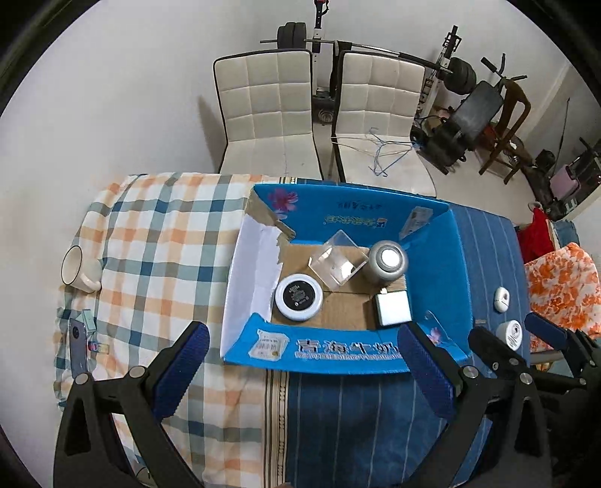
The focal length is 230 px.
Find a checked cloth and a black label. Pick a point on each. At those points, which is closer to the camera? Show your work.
Checked cloth: at (163, 234), depth ~ 41.6 cm
Black label: at (299, 294), depth ~ 35.1 cm
Comparison: 35.1 < 41.6
Closer to the camera: black label
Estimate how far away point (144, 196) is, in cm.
43.9
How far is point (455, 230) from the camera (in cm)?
30.7
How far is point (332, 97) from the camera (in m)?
1.491
